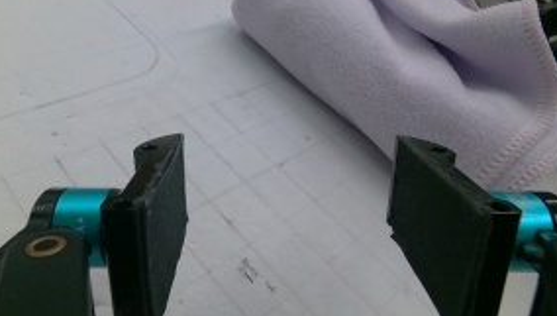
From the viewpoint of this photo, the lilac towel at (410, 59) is 8.2 inches away.
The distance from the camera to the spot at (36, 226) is 2.8 inches.
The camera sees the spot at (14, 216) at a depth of 5.4 inches.
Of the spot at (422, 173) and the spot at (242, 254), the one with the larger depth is the spot at (242, 254).
